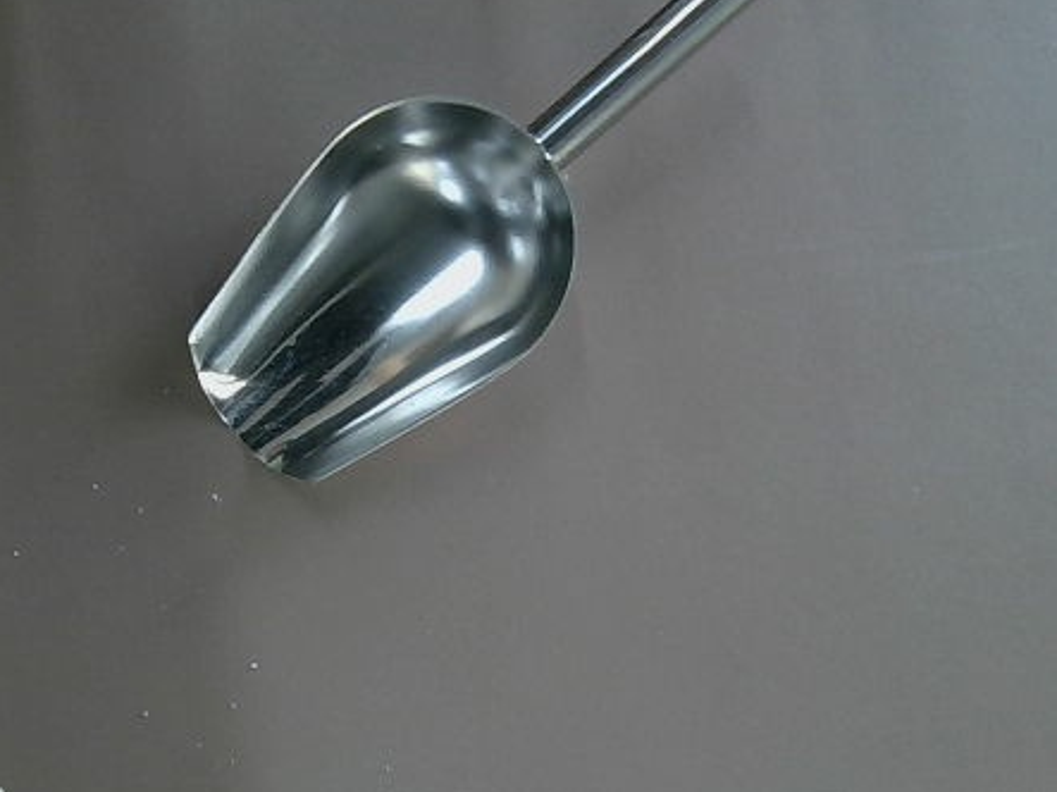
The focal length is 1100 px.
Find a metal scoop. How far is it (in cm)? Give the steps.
Position in the image: (411, 270)
Edge pixels: (386, 107), (571, 254)
Size in pixels = sqrt((571 - 386)**2 + (254 - 107)**2) = 236 px
Physical size ~ 7.9 cm
Distance = focal length * physical size / size in pixels = 1100 * 7.9 / 236 = 36.8 cm
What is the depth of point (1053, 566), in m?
0.41
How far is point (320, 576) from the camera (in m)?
0.40
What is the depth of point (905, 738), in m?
0.40
